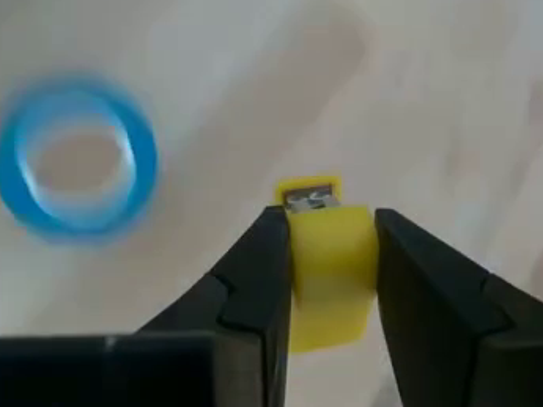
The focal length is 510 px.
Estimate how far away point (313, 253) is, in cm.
9.4
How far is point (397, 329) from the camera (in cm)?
8.9
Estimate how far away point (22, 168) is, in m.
0.194
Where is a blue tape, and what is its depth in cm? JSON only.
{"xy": [66, 99], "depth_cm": 19.9}
